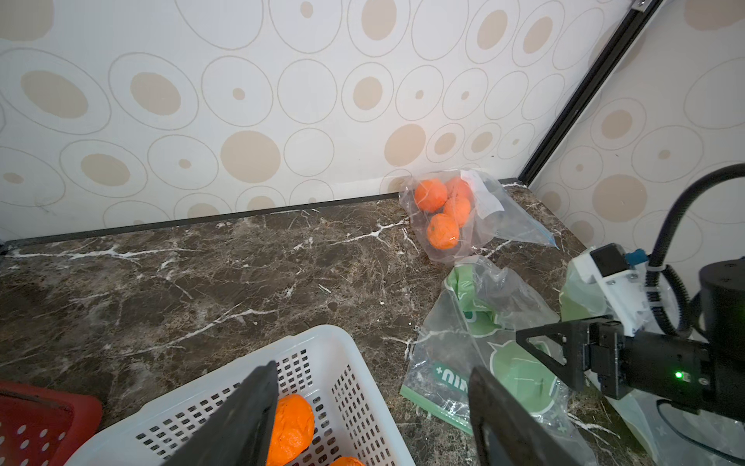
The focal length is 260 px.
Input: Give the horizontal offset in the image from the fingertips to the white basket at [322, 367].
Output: Best guess: 6.0 centimetres left.
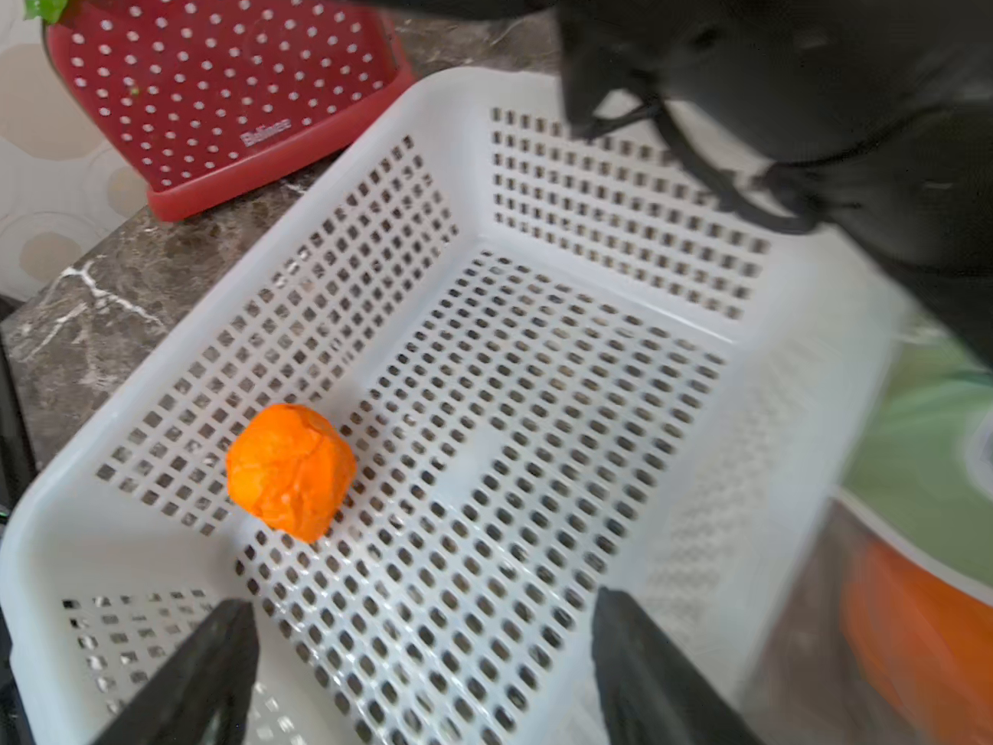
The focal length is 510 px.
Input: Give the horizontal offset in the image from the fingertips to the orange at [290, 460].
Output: Best guess: 7.0 centimetres left.
